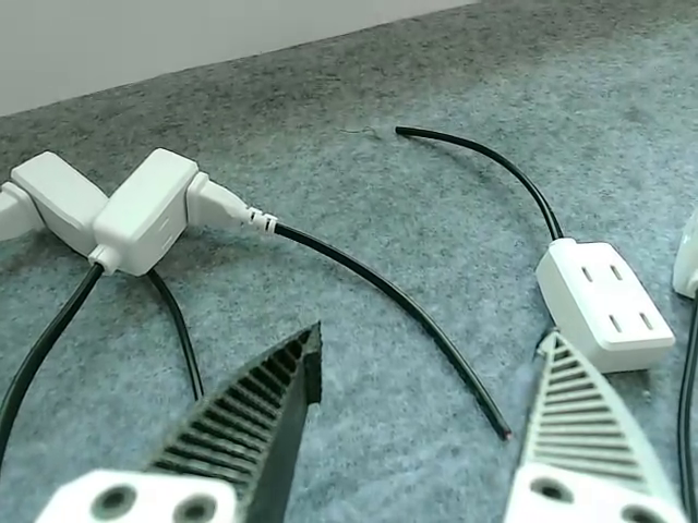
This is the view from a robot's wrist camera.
Work out how far pixel [127, 323] is from the camera's viewpoint. In meters, please. Round it. -> 0.20 metres.
What's the distance to pixel [165, 82] from the camera position (meters)? Round it. -> 0.33 metres.
Between pixel [333, 269] and pixel [187, 451], which is at greater depth? -> Pixel [333, 269].
Depth ordering question: pixel [432, 172] in front of pixel [456, 343] relative to the camera? (yes/no) -> No.
Quick check: how far is pixel [187, 451] from pixel [333, 269] (meters)? Round it. -> 0.14 metres.
Distance, pixel [456, 343] to pixel [153, 175] (meters)? Round it. -> 0.14 metres.
What is the direct line distance between pixel [127, 323] and pixel [432, 172] (meters)? Round it. -> 0.16 metres.
